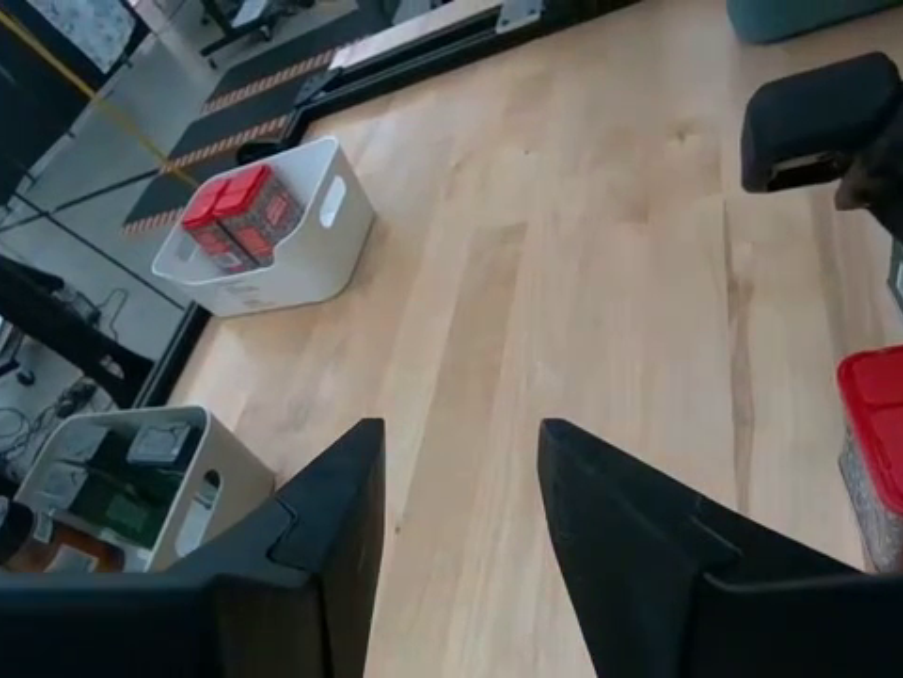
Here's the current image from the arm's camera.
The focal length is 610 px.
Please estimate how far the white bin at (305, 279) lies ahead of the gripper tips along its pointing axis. approximately 42.9 centimeters
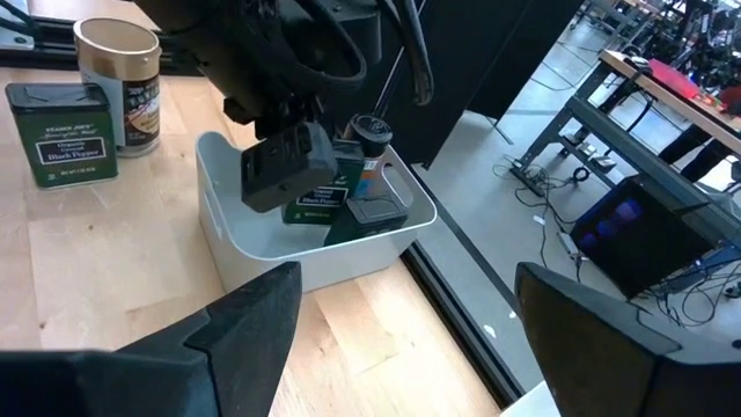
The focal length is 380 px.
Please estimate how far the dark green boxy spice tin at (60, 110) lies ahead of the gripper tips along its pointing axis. approximately 18.7 centimeters
